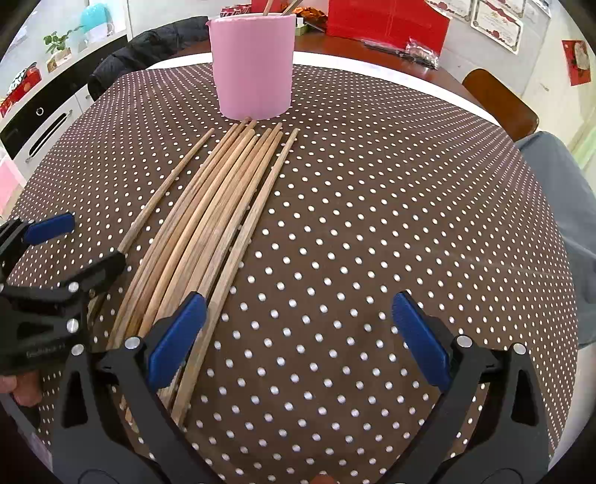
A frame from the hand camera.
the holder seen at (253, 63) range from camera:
160 millimeters.
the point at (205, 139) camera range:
192 millimeters.
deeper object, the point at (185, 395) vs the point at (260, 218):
The point at (260, 218).
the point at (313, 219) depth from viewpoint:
151 millimeters.
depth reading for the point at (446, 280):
131 millimeters.
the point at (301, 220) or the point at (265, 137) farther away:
The point at (265, 137).
